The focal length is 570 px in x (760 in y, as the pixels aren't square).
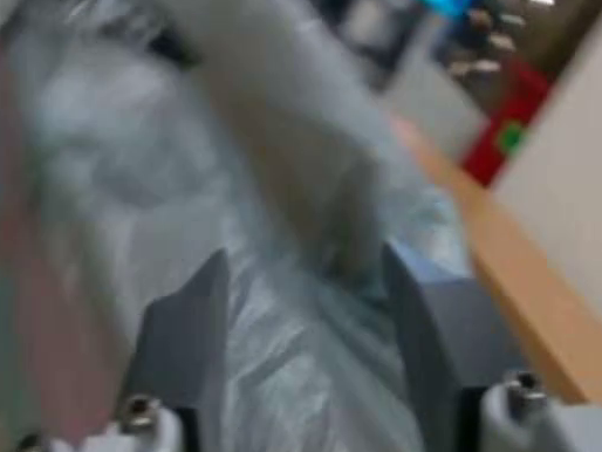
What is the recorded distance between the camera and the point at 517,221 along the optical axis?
737mm

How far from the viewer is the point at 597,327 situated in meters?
0.603

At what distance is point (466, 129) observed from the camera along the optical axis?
1100mm

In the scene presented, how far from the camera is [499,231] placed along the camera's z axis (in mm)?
622

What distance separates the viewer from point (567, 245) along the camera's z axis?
27.18 inches

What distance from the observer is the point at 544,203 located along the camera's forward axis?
720 millimetres
